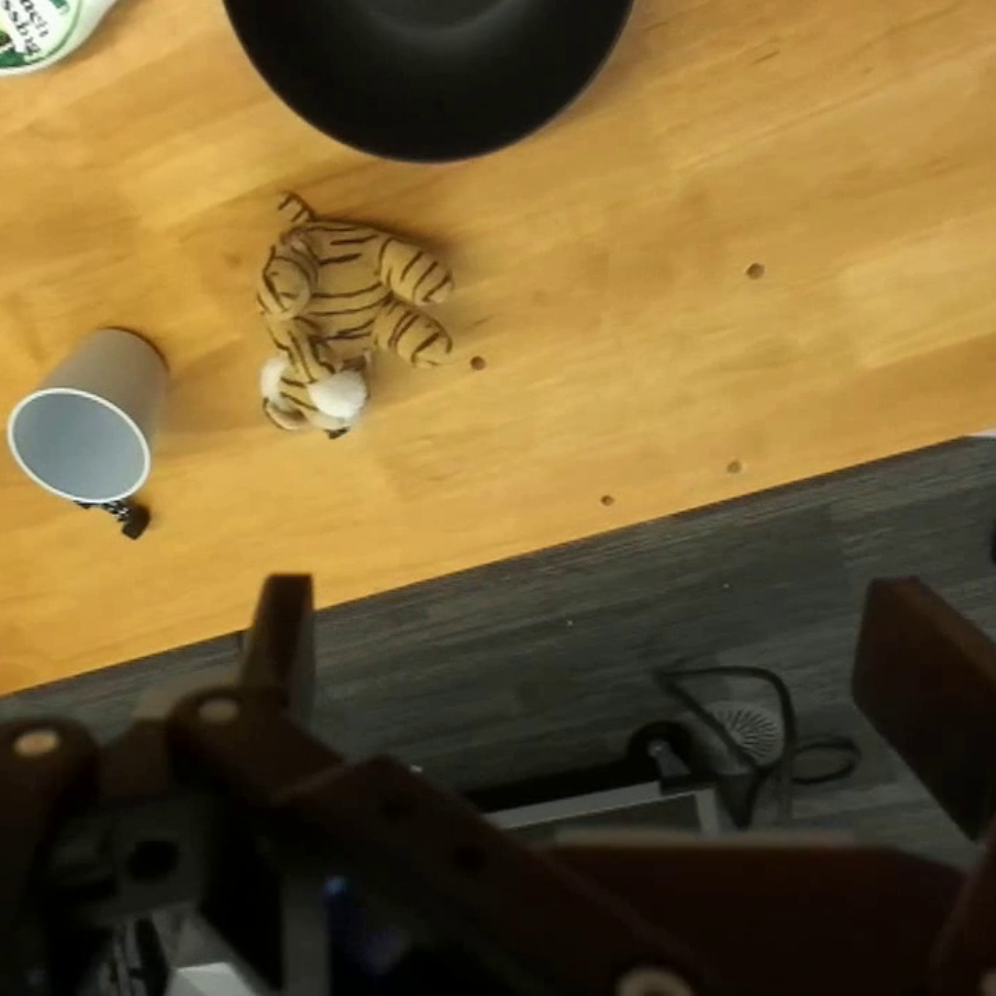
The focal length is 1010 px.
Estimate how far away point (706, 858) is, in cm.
9.4
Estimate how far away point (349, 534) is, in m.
0.690
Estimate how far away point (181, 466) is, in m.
0.667
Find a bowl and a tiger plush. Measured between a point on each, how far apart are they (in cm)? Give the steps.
Bowl: pixel (428, 78), depth: about 47.4 cm
Tiger plush: pixel (349, 278), depth: about 51.6 cm
Difference across the image: about 9.3 cm
Depth difference = 51.6 - 47.4 = 4.2 cm
Distance = sqrt(difference across the image^2 + depth difference^2) = sqrt(9.3^2 + 4.2^2) = 10.2 cm
